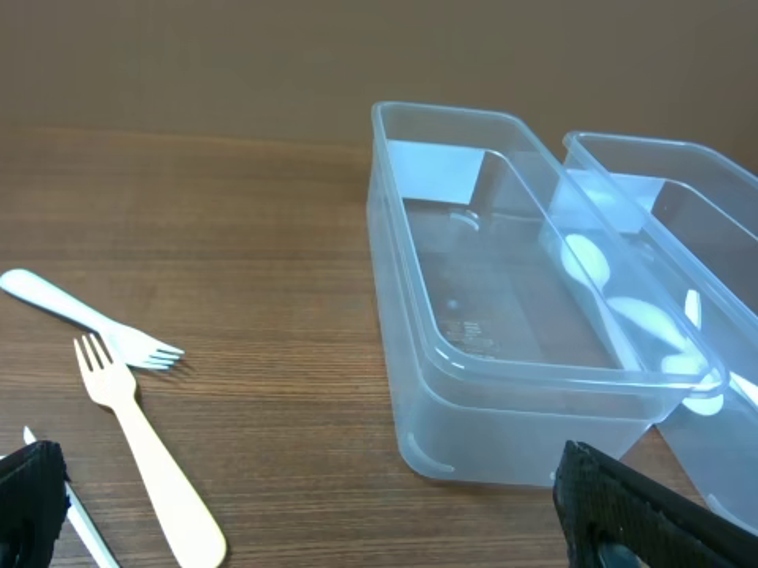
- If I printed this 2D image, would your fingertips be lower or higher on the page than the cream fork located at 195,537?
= higher
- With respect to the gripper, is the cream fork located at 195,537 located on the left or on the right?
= left
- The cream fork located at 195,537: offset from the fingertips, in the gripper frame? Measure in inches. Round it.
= left by 2, down by 5, forward by 3
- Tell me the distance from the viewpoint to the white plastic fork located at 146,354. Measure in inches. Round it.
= 13
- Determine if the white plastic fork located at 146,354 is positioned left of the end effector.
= yes
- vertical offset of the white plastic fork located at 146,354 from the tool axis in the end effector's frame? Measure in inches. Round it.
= down by 4
